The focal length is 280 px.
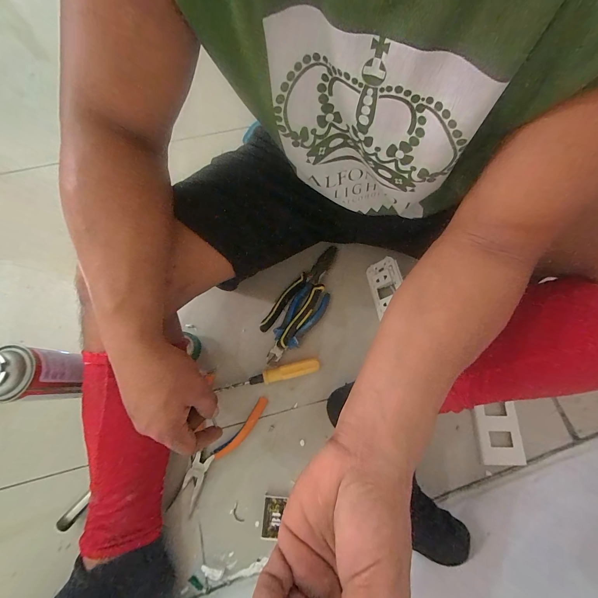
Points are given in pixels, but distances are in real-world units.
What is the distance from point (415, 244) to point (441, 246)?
195 mm

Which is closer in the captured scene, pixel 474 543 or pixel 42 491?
pixel 474 543

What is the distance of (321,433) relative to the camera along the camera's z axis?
1.490ft

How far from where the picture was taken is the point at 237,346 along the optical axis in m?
0.50

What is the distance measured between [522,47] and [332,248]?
395mm

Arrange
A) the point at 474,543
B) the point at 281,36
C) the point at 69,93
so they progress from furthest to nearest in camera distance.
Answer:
1. the point at 474,543
2. the point at 69,93
3. the point at 281,36

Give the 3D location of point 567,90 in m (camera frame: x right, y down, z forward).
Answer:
(0.157, -0.122, 0.165)

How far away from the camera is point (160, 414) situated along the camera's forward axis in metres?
0.28

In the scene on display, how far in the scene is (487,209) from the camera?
24.7 cm

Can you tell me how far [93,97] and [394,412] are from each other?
0.36m

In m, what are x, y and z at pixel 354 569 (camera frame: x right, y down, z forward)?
(0.031, 0.149, 0.156)

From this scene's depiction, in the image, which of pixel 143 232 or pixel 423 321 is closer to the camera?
pixel 423 321

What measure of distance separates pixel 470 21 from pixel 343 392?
425 mm

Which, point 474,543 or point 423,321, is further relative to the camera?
point 474,543

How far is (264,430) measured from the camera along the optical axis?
1.497 feet

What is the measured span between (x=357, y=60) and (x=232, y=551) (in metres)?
0.59

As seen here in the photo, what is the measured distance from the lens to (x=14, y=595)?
0.39m

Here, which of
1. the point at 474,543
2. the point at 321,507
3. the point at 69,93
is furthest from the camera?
the point at 474,543

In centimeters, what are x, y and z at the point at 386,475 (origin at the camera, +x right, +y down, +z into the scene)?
(5.7, 11.5, 18.4)

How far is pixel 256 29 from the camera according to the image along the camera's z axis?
204mm

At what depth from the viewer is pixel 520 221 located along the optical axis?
0.23 metres

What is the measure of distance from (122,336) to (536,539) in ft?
1.55

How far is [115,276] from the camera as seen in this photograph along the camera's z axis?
269 mm
